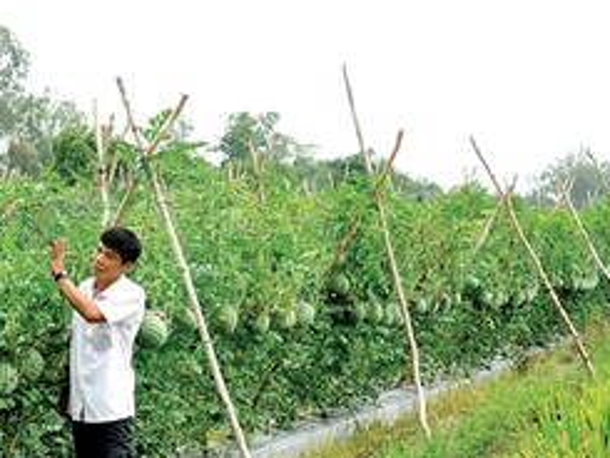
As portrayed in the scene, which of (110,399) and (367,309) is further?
(367,309)

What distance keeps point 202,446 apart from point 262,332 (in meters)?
0.93

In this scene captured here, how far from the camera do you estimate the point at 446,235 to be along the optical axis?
10468 mm

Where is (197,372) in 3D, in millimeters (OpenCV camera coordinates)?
(-711, 954, 7069)

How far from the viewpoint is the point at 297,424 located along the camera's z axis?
9.44 m

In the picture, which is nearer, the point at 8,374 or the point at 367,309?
the point at 8,374

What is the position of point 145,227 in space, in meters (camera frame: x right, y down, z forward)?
(-1.00, -0.01, 6.69)

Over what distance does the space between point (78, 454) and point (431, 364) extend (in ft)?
22.4

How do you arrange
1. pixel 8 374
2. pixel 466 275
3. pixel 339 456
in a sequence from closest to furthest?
1. pixel 8 374
2. pixel 339 456
3. pixel 466 275

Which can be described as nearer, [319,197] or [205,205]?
[205,205]

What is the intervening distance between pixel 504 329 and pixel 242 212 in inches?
271

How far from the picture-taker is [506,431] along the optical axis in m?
9.62

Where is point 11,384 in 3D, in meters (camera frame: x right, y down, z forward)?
(-1.42, 0.75, 5.02)

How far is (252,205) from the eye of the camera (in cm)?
775

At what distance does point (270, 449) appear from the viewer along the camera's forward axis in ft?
27.3

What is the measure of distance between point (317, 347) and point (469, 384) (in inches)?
140

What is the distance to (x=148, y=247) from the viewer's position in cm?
660

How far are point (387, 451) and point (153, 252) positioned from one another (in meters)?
2.60

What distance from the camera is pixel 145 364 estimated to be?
21.0 ft

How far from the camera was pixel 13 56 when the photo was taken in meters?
50.3

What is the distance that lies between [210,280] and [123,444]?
1825mm

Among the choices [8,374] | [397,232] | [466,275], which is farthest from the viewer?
[466,275]

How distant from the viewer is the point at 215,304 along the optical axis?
6985mm
